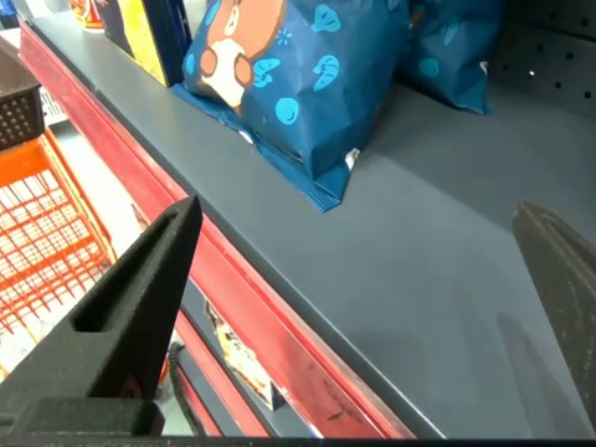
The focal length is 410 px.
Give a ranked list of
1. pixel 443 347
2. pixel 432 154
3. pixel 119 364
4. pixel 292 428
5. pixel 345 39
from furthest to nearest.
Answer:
pixel 292 428 → pixel 432 154 → pixel 345 39 → pixel 443 347 → pixel 119 364

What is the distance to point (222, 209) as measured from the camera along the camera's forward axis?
0.884ft

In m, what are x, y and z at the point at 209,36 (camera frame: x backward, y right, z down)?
(-0.295, -0.062, -0.133)

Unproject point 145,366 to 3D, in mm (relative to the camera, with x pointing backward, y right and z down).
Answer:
(-88, -31, 30)

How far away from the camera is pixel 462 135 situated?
314mm

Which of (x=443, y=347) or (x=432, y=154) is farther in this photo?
(x=432, y=154)

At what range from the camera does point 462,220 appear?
25.0cm

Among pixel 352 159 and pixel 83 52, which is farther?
pixel 83 52

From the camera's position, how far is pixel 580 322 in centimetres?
8.7

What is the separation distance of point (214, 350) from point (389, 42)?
525mm

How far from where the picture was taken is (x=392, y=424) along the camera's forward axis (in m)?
0.17

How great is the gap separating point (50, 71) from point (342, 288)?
1.391 feet

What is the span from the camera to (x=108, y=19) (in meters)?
0.42

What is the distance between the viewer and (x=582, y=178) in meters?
0.27

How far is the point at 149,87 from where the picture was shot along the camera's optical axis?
389 millimetres

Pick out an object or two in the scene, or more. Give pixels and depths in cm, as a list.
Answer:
- grey shelf [433,248]: 23.5 cm
- bags [283,75]: 24.9 cm

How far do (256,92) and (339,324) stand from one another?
153 mm
